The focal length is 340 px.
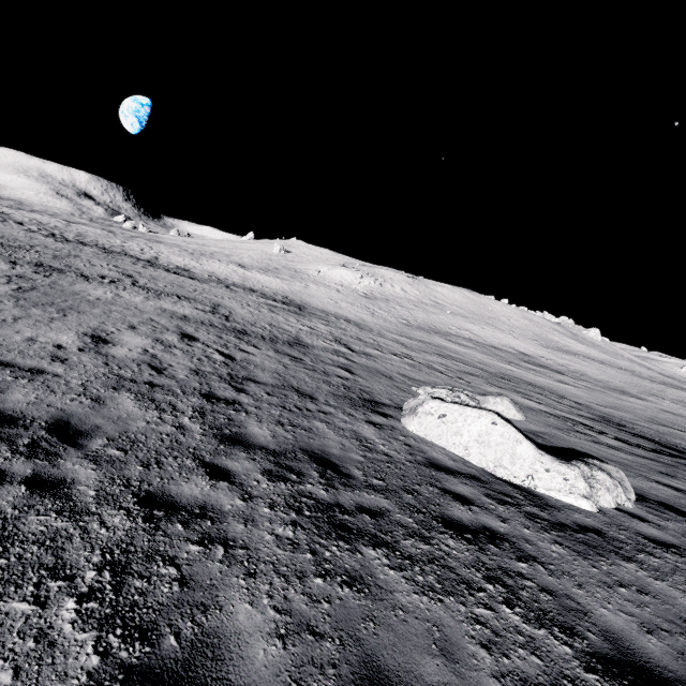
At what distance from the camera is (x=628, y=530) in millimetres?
6324

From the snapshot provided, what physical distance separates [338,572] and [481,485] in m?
4.27

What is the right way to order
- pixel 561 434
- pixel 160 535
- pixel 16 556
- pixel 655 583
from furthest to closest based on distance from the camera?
1. pixel 561 434
2. pixel 655 583
3. pixel 160 535
4. pixel 16 556

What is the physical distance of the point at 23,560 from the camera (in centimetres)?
298

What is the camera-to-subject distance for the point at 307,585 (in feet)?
11.2

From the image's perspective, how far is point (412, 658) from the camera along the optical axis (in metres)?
2.90

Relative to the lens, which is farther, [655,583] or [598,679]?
[655,583]

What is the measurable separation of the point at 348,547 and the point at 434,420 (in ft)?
17.7

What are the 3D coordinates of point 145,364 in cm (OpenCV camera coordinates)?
(-527, 59, 913)

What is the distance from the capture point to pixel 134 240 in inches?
2076

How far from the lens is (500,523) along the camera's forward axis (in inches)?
216

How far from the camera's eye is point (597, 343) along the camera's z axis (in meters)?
76.6

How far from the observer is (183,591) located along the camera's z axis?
9.95ft

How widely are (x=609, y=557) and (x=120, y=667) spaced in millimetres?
6348

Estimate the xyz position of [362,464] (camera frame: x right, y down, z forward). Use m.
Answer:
(0.38, 2.32, 6.53)

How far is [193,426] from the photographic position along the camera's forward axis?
646cm

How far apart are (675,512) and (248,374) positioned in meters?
11.2

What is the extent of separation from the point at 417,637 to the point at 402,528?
64.3 inches

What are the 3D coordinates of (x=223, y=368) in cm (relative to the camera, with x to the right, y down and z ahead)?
(-367, 77, 1055)

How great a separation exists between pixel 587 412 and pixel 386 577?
67.5ft

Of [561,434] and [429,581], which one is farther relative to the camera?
[561,434]

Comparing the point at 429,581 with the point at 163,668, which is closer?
the point at 163,668

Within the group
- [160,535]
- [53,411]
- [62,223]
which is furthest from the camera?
[62,223]
